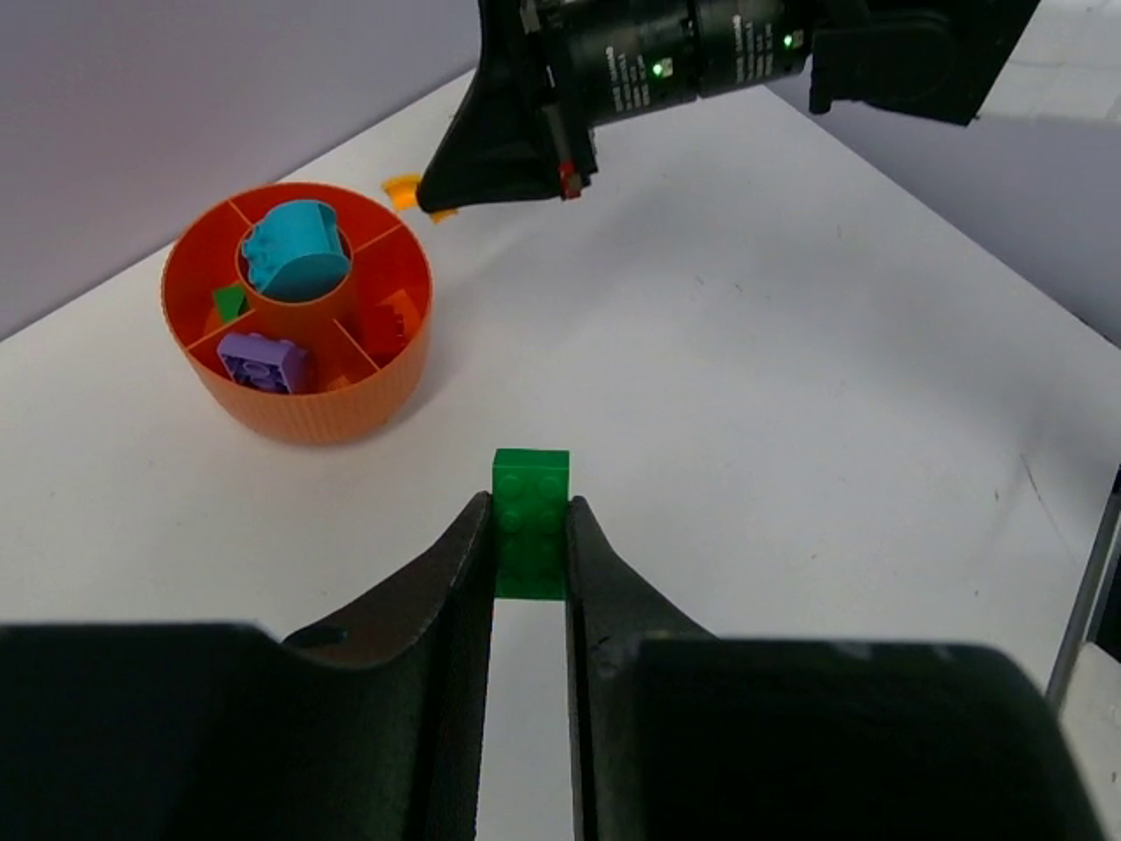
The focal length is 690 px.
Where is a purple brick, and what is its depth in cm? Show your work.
Pixel: (258, 363)
Edge pixels: (218, 353), (304, 372)
Apparent size = √((304 − 218)² + (372 − 353)²) = 88 px
Real size ≈ 4.5 cm
Distance from the camera = focal length × real size ÷ apparent size = 690 × 4.5 ÷ 88 = 35.3 cm
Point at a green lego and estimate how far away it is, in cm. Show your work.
Pixel: (531, 477)
Edge pixels: (530, 451), (530, 598)
Apparent size = 598 − 451 = 147 px
Real size ≈ 3.1 cm
Distance from the camera = focal length × real size ÷ apparent size = 690 × 3.1 ÷ 147 = 14.6 cm
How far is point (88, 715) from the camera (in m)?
0.032
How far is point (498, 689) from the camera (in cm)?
41.4
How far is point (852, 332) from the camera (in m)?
0.613
